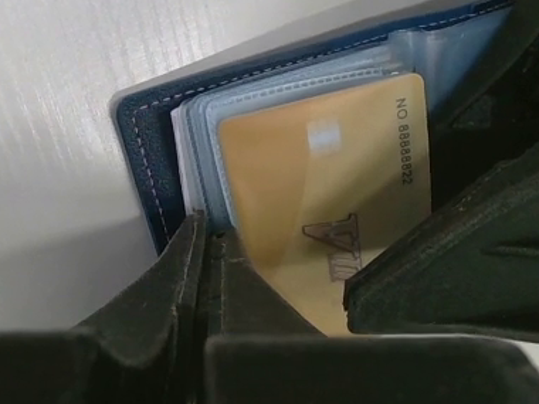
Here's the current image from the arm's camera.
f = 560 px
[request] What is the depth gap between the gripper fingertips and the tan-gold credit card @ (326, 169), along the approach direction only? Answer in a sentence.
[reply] The gripper's remaining advance to be level with the tan-gold credit card @ (326, 169) is 0.4 inches.
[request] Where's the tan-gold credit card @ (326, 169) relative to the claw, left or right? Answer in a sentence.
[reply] Horizontally, the tan-gold credit card @ (326, 169) is offset from the gripper to the right.
